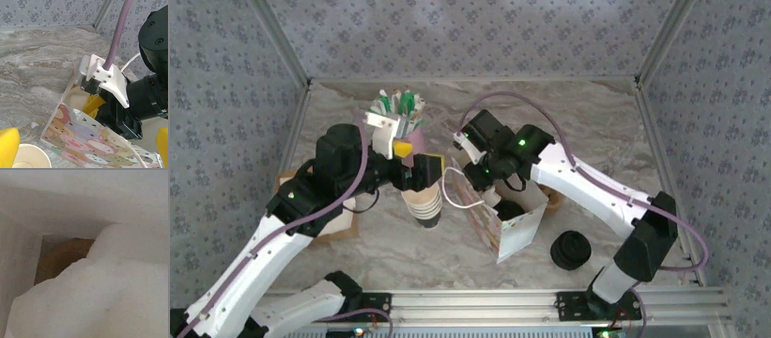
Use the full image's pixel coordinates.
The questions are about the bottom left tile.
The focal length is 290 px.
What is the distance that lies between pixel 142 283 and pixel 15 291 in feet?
0.339

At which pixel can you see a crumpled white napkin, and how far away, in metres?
[149, 329], 0.090 metres

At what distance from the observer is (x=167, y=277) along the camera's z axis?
9.3 cm

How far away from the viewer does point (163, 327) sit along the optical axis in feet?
0.295

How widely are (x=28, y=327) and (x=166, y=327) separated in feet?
0.137

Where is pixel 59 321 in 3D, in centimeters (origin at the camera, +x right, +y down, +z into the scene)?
(-0.7, 1.9, 8.3)

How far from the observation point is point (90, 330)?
87mm

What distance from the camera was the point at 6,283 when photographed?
150 millimetres

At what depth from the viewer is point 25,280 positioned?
0.198 m

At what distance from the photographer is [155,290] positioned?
91 millimetres

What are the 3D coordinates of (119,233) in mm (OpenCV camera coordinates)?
(12, -7, 104)

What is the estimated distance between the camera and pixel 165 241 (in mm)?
98

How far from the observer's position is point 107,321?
90mm

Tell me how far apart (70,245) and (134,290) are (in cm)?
15.2
